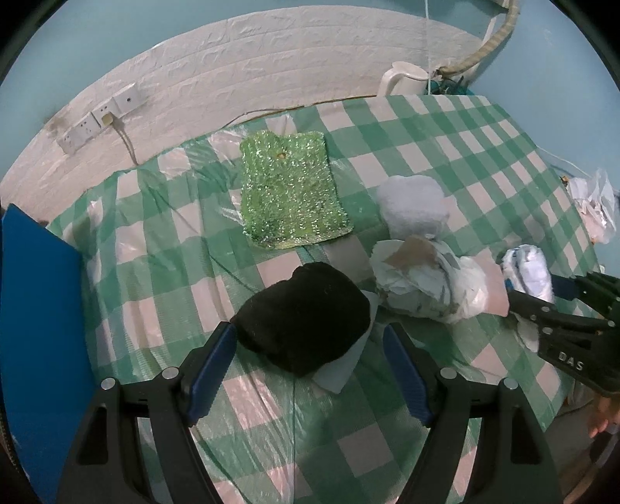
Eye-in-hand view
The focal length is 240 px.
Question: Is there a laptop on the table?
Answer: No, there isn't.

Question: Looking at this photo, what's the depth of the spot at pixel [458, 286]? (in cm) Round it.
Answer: About 13 centimetres

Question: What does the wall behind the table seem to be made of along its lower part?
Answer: White-painted brick

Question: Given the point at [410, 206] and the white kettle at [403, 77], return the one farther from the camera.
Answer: The white kettle

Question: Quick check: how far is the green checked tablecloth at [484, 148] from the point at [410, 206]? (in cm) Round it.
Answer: About 21 centimetres

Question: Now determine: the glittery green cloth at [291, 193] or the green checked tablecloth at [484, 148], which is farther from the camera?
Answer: The green checked tablecloth

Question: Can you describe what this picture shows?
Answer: Robot gripper arms reach over a table with a green and white checked cover, which holds a dark bundled item, a sparkly green piece and some crumpled whitish items.

